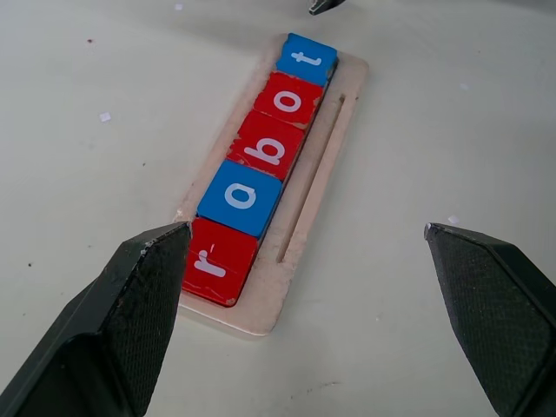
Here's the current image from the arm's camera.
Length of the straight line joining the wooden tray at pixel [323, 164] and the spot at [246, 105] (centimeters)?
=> 5.4cm
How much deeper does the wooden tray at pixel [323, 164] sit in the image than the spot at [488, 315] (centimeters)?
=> 10.3cm
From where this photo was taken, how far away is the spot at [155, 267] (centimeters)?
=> 7.7cm
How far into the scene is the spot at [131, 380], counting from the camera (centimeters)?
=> 6.5cm
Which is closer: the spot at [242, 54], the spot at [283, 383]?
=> the spot at [283, 383]
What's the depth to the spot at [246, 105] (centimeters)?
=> 18.7cm
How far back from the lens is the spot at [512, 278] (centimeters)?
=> 7.0cm
